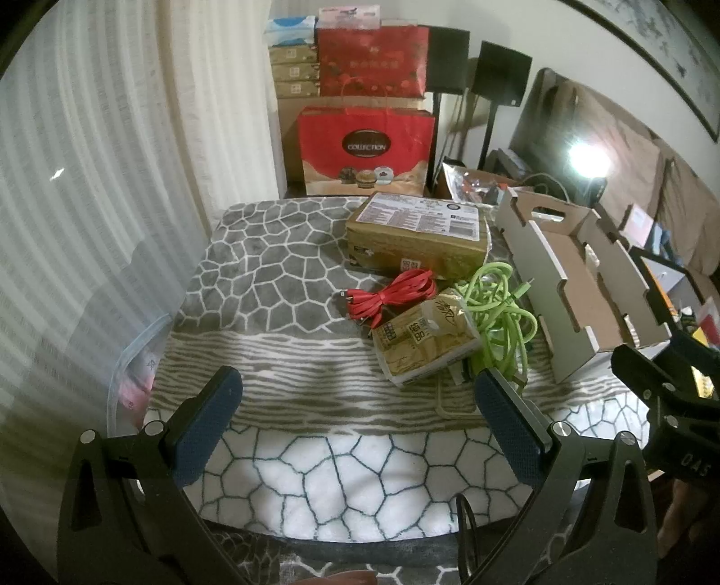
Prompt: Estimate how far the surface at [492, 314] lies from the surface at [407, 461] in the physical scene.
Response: Close to 13.3 centimetres.

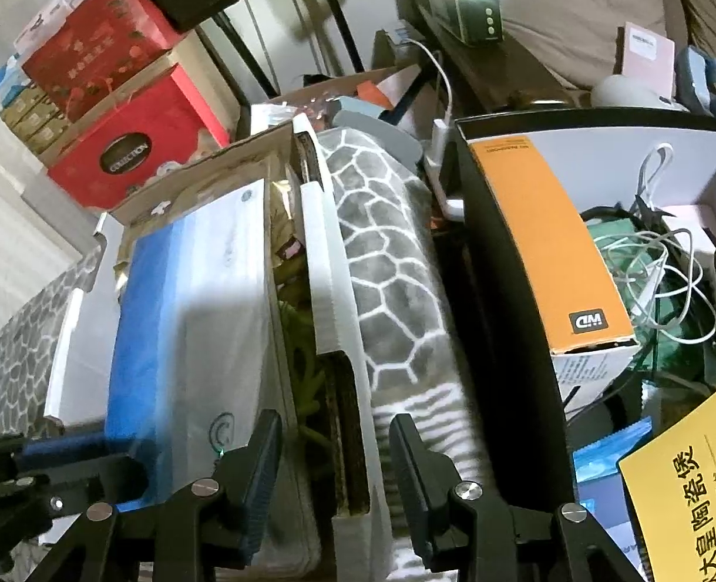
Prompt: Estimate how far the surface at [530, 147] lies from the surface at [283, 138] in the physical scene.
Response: Close to 15.5 centimetres.

